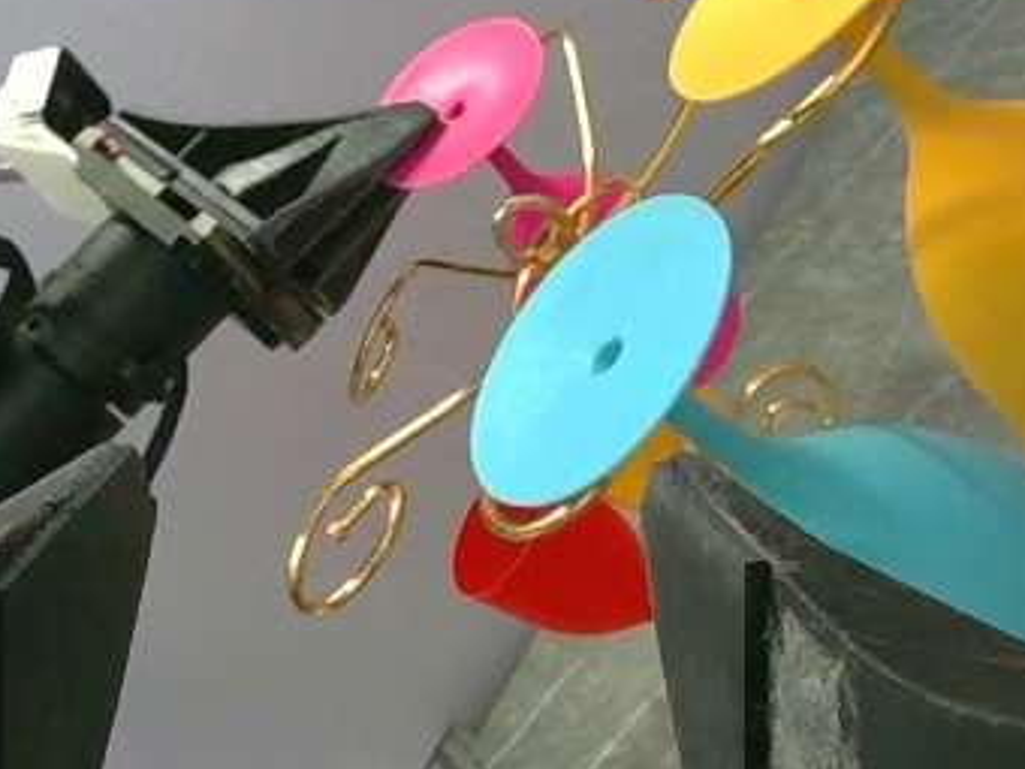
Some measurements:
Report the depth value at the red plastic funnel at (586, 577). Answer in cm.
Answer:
60.3 centimetres or so.
